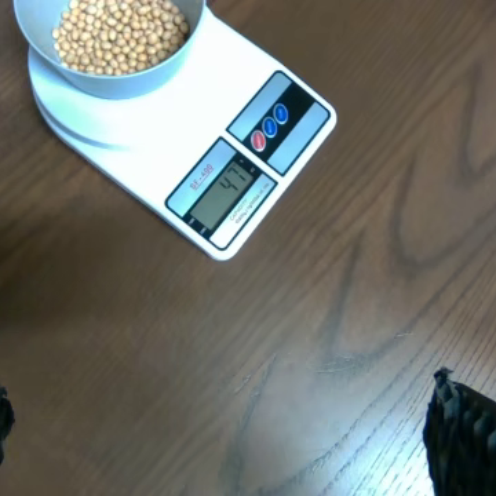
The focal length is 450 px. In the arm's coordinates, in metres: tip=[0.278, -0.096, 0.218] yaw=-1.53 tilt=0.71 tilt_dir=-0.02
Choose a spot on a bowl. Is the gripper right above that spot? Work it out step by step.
Bowl: at (115, 84)
Where the gripper would land: (203, 376)
Gap right in the image ≈ -0.061 m
Gap up in the image ≈ 0.183 m
Image right, in the arm's axes = (cos(yaw), sin(yaw)) = (cos(-1.53), sin(-1.53)) = (0.041, -0.999)
Image up, in the arm's axes = (-sin(yaw), cos(yaw)) = (0.999, 0.041)
Move = gap right · image right + gap up · image up = -0.061 · (0.041, -0.999) + 0.183 · (0.999, 0.041) = (0.180, 0.068) m
Target = tip + move = (0.278, -0.096) + (0.180, 0.068) = (0.458, -0.028) m
Distance to move = √(0.180² + 0.068²) = 0.192 m
Lined up (within 0.02 m)? 0.192 ≥ 0.02, so no
